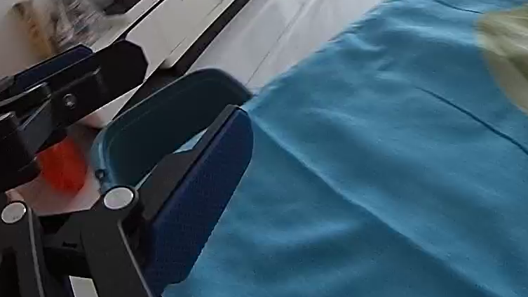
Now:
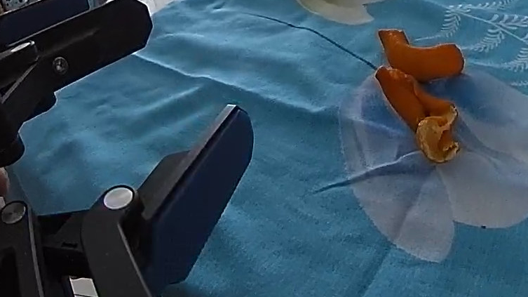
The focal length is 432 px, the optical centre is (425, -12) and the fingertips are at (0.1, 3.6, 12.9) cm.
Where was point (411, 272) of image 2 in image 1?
out of view
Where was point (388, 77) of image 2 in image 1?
out of view
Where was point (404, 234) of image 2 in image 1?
out of view
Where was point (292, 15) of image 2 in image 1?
[489, 108]
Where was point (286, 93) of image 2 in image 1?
[481, 265]
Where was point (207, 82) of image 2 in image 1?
[368, 219]
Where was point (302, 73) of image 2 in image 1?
[506, 234]
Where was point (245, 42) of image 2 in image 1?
[424, 150]
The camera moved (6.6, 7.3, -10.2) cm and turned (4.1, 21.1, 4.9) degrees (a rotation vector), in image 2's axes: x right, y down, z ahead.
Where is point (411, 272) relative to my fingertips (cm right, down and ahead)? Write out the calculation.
In image 1: out of view, so can't triangulate
Depth ≈ 14.9 cm
Right of the camera ≈ -0.5 cm
Down from the camera ≈ 11.6 cm
Offset = (right, down, depth) − fingertips = (-0.5, 11.6, 14.9) − (0.1, 3.6, 12.9) = (-0.6, 8.0, 2.0) cm
Between the fingers? no
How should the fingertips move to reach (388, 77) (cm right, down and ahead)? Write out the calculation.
In image 1: out of view, so can't triangulate
Depth ≈ 24.7 cm
Right of the camera = (x − centre x) × depth ÷ focal length = (388 − 425) × 24.7 ÷ 432 = -2.1 cm
Down from the camera = (y − centre y) × depth ÷ focal length = (77 − (-12)) × 24.7 ÷ 432 = 5.1 cm
Offset = (right, down, depth) − fingertips = (-2.1, 5.1, 24.7) − (0.1, 3.6, 12.9) = (-2.2, 1.5, 11.8) cm
Between the fingers? no
